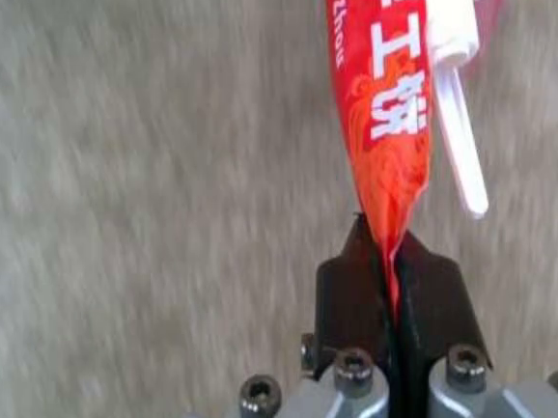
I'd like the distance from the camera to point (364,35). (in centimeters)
13.2 centimeters.

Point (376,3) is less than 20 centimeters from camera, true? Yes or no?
Yes.

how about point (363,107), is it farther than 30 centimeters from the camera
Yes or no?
No.

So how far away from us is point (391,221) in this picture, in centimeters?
12.6 centimeters.

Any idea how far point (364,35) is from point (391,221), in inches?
1.6 inches.

